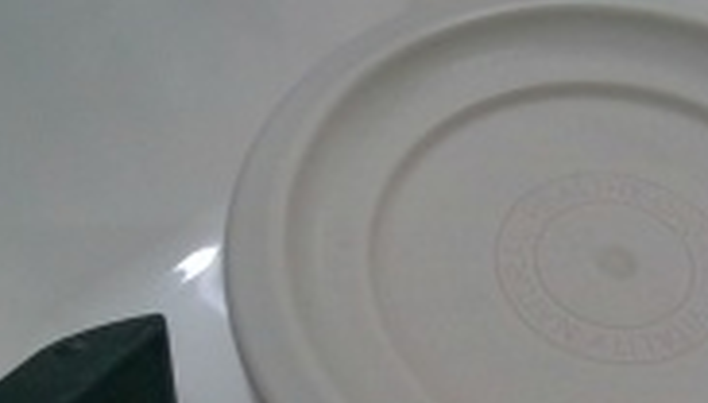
**Is the point at (427, 397) at a shallower depth than the point at (195, 63)? (Y/N)**
Y

**Where along the depth axis is the round cream-coloured plastic lid near (620, 308), counting from the camera in mm? Just the number.**
81

**What's the distance from my viewpoint to the point at (671, 17) in mm? Just the number.**
102

